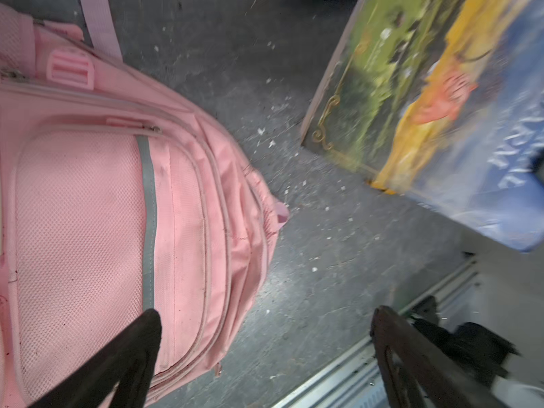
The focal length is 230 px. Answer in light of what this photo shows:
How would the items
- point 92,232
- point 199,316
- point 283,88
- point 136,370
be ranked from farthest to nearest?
point 283,88, point 199,316, point 92,232, point 136,370

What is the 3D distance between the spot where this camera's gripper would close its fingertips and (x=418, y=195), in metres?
0.15

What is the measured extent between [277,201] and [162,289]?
0.18 meters

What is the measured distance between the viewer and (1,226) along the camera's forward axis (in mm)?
173

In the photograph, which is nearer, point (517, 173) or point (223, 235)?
point (517, 173)

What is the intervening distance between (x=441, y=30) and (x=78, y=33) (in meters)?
0.33

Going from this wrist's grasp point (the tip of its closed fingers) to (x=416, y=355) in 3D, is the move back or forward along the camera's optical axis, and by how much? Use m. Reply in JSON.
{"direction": "back", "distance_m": 0.024}

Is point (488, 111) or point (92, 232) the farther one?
point (92, 232)

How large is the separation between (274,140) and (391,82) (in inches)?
8.22

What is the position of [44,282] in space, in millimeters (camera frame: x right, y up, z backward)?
(-183, -59, -183)

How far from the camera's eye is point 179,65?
0.28m

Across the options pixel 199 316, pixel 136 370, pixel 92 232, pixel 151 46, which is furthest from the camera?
pixel 151 46

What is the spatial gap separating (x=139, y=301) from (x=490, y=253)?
798 millimetres

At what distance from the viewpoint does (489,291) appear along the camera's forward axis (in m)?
0.63

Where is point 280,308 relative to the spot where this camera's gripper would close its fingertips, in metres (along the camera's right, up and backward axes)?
(0.015, -0.102, -0.259)

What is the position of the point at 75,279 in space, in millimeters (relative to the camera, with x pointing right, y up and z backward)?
(-166, -59, -192)

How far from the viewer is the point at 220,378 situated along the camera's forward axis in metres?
0.31

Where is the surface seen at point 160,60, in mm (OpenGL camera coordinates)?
(-138, 167, -274)

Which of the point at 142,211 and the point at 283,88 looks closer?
the point at 142,211

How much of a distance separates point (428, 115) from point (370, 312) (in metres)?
0.39

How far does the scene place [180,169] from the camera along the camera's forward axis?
8.65 inches

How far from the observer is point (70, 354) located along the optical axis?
0.19 m

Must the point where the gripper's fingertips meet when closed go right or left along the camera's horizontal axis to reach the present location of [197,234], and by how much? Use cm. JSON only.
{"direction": "left", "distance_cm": 7.4}

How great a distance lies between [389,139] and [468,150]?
0.196 ft

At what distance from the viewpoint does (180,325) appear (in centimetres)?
23.0

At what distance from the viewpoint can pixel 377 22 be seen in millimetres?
143

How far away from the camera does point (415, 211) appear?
1.691 ft
